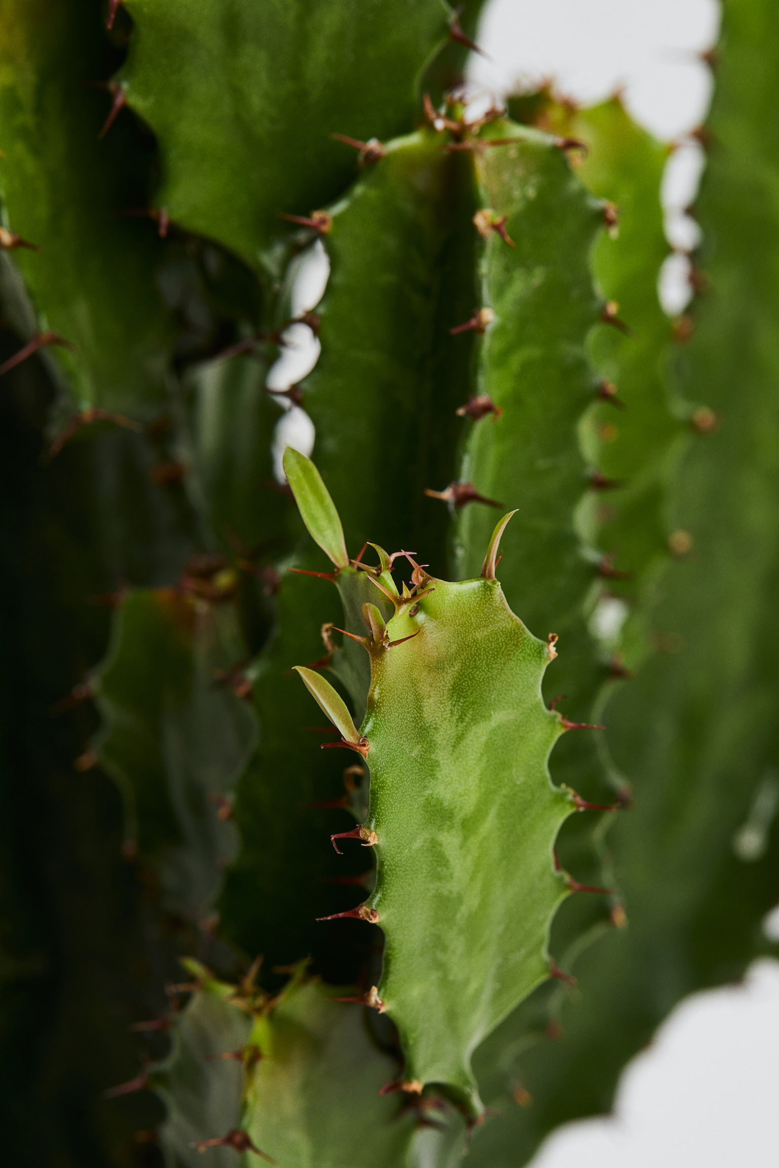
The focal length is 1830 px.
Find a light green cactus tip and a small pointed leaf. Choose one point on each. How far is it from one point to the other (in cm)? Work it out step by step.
Light green cactus tip: pixel (451, 802), depth ≈ 31.6 cm
Small pointed leaf: pixel (315, 506), depth ≈ 31.1 cm
Gap in the image plane ≈ 5.6 cm
Depth gap = 31.6 − 31.1 = 0.5 cm
Total distance = √(gap in the image plane² + depth gap²) = √(5.6² + 0.5²) = 5.6 cm
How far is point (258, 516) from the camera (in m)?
0.444
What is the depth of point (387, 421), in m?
0.364
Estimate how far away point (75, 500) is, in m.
0.460
